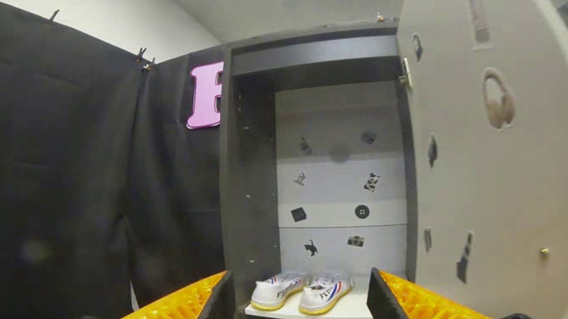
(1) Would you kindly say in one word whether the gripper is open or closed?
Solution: Open
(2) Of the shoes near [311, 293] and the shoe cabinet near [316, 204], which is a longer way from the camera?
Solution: Looking at the shoes near [311, 293] and the shoe cabinet near [316, 204], the one further back is the shoe cabinet.
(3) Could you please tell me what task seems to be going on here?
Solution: Handling shoes at a cabinet
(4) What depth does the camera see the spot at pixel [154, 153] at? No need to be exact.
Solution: Looking through the camera, the spot at pixel [154, 153] is about 1076 mm away.
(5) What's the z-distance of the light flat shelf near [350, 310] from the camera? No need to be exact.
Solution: The light flat shelf near [350, 310] has a depth from the camera of 441 mm.
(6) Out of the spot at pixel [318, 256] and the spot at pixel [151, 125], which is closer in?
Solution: Between the spot at pixel [318, 256] and the spot at pixel [151, 125], the one more in the foreground is the spot at pixel [318, 256].
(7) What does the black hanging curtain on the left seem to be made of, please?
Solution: Fabric
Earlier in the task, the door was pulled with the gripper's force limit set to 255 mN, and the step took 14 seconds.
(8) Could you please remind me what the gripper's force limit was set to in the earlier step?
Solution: The gripper's force limit was set to 255 mN.
